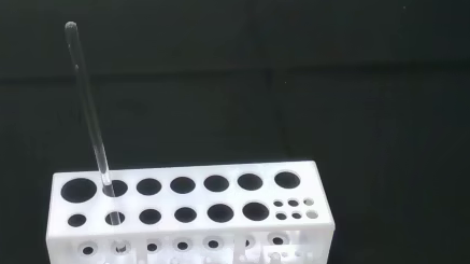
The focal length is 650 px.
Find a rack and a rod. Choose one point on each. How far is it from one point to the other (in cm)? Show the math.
Rack: pixel (189, 250), depth ≈ 54.0 cm
Rod: pixel (89, 110), depth ≈ 49.5 cm
Difference in the image plane ≈ 13.9 cm
Depth difference = 54.0 - 49.5 = 4.5 cm
Straight-line distance = √(difference in the image plane² + depth difference²) = √(13.9² + 4.5²) = 14.6 cm
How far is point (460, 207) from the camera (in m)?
0.638
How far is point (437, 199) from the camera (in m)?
0.645
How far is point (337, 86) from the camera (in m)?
0.777
